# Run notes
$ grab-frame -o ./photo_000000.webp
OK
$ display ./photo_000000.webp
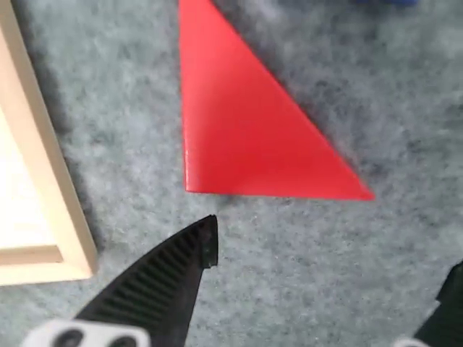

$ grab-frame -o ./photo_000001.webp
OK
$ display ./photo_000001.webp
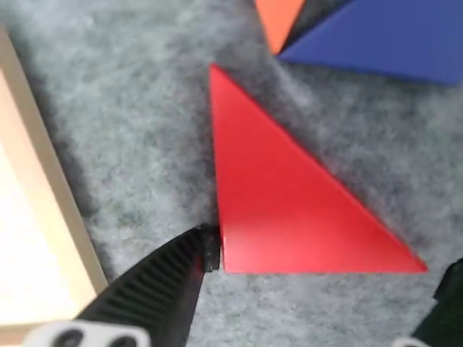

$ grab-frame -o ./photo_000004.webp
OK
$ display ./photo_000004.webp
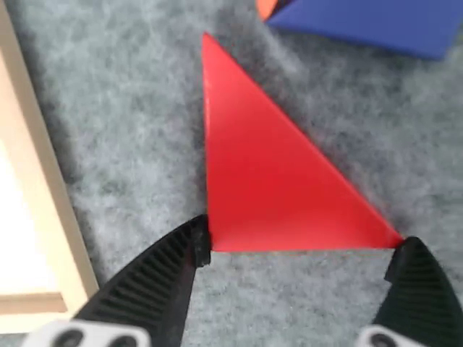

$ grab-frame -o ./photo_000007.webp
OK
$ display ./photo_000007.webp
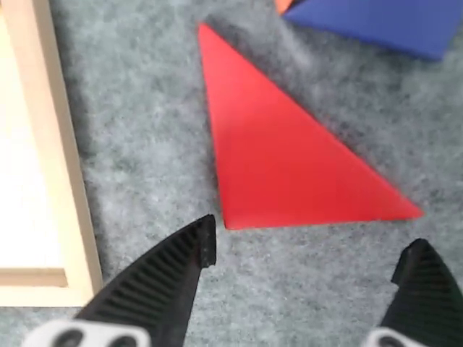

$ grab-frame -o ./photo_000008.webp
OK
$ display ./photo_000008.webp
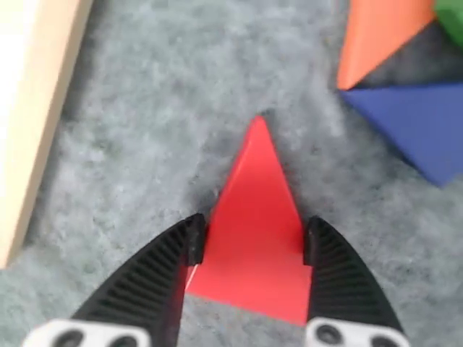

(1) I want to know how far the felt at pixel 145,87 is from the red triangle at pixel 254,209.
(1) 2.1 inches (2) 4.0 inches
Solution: 1
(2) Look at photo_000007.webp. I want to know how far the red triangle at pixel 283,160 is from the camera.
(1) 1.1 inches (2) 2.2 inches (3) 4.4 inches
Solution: 3
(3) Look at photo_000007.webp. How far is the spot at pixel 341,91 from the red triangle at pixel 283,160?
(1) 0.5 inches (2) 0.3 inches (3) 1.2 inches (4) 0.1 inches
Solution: 3
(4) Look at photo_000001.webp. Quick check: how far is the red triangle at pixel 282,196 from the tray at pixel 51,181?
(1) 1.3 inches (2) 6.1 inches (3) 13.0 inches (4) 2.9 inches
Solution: 4
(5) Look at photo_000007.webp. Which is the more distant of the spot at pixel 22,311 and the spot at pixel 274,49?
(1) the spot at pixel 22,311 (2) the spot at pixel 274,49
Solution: 1
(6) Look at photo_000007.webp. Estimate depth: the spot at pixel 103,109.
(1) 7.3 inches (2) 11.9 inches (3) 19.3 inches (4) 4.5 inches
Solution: 4
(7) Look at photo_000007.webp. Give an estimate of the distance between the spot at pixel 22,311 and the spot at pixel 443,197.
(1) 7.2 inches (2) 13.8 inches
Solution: 1
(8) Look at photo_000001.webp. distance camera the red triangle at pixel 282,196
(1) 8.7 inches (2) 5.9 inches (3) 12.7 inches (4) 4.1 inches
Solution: 4
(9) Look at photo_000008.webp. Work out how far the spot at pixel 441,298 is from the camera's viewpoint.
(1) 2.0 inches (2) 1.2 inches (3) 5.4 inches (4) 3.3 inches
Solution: 3
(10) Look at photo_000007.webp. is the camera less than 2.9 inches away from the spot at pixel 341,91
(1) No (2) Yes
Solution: 1
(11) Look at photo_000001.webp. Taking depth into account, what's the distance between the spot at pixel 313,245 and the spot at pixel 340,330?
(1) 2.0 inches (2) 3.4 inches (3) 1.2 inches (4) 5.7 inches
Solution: 1
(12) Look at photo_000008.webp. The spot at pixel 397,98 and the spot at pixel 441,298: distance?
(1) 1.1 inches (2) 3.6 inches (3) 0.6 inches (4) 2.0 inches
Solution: 2
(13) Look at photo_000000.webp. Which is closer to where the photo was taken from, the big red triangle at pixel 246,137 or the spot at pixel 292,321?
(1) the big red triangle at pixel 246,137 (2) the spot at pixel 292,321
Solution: 1
